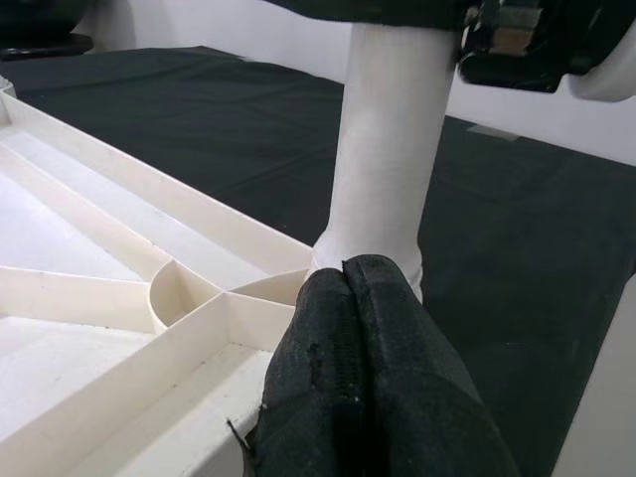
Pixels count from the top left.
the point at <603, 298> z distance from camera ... 9.8 in
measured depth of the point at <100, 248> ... 8.8 in
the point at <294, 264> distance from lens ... 8.1 in
